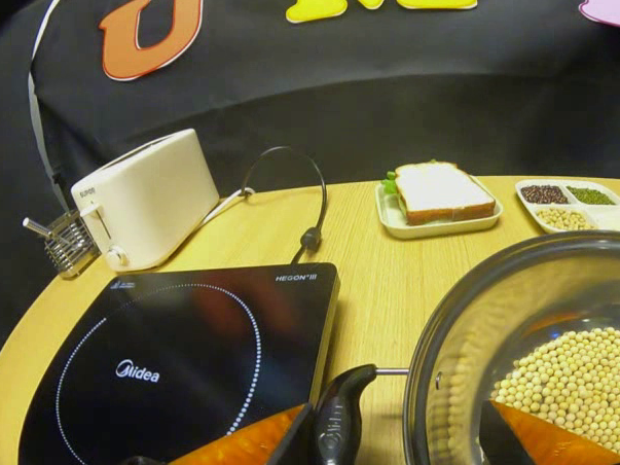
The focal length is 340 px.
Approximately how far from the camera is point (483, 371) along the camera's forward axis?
0.518 feet

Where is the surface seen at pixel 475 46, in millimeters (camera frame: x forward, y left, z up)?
(446, -254, 391)

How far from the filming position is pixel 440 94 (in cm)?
50.5

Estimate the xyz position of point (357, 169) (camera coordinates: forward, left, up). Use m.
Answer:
(0.603, -0.083, 0.135)

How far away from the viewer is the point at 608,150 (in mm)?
420

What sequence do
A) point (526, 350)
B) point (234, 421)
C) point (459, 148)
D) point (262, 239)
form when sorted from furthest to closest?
point (459, 148) > point (262, 239) > point (526, 350) > point (234, 421)

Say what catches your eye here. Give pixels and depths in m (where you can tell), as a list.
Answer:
- black induction cooktop [159, 360]: 0.198 m
- steel pot [540, 309]: 0.174 m
- white toaster [149, 195]: 0.403 m
- wire holder [62, 242]
- sandwich plate [437, 195]: 0.351 m

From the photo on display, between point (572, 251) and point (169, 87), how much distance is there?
730 mm

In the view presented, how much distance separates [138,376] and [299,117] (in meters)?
0.527

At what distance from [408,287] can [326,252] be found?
0.114 m

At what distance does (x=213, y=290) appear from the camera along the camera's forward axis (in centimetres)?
26.0

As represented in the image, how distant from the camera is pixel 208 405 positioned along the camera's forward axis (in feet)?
0.517

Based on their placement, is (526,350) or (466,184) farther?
(466,184)

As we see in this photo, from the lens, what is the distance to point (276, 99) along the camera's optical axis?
567 millimetres

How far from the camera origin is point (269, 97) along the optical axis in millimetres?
567

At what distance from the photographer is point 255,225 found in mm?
475

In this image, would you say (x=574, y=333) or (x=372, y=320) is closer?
(x=574, y=333)

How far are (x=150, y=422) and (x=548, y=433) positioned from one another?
207 mm
